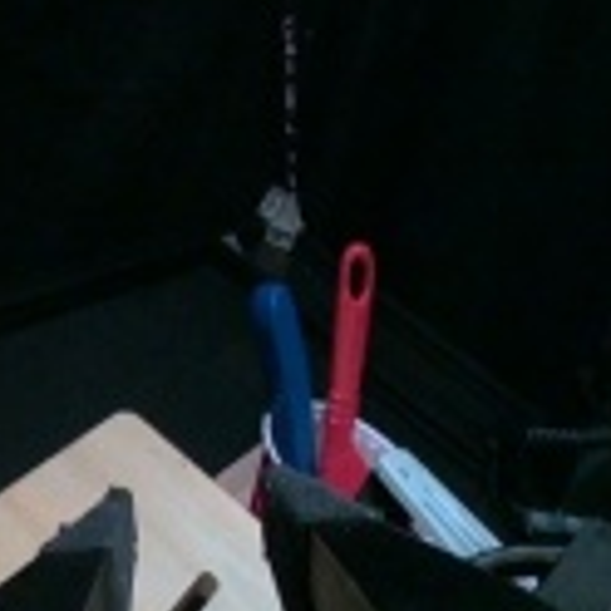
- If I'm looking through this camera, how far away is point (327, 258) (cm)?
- The depth is 95.4 centimetres.
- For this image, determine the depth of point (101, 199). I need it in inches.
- 24.6 inches.
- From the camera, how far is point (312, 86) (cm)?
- It's about 91.7 centimetres away.
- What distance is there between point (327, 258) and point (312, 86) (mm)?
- Somewhere around 153 millimetres.
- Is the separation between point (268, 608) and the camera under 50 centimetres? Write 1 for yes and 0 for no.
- 1
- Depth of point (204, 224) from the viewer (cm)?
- Roughly 79.7 centimetres from the viewpoint.
